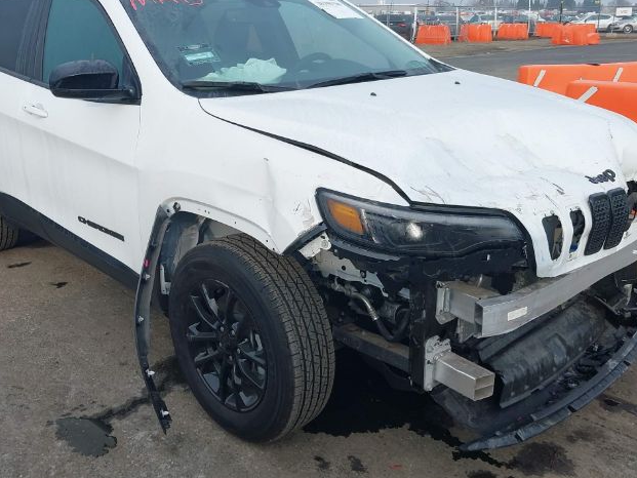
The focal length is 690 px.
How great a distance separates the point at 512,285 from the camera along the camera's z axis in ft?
8.29

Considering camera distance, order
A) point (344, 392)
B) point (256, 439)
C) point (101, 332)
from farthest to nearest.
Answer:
point (101, 332), point (344, 392), point (256, 439)

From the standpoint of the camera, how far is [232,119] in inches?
104

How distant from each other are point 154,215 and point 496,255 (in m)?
1.51

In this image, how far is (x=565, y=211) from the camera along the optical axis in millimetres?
2353

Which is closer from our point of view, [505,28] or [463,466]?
[463,466]

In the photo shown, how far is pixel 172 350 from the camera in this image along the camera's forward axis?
3.73 m

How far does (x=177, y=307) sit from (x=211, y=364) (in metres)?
0.30

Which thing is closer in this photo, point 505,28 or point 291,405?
point 291,405

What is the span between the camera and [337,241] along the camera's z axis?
228 cm

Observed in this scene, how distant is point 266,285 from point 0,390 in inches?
67.6

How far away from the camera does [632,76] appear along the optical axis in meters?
8.63

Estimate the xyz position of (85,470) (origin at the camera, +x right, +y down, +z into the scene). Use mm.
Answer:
(-936, 929, 2781)

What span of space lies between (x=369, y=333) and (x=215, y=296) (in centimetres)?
65

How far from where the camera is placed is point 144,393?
333cm

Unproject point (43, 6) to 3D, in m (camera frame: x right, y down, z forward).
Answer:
(-1.55, -1.31, 3.83)

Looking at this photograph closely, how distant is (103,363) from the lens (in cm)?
360

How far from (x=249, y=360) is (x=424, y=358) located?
733mm

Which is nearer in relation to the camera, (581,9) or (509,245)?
(509,245)

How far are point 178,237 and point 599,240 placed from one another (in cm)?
178

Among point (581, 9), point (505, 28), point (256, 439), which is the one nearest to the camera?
point (256, 439)

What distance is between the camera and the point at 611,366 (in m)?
2.97

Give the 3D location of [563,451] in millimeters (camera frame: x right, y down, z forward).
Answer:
(1026, 890, 2897)
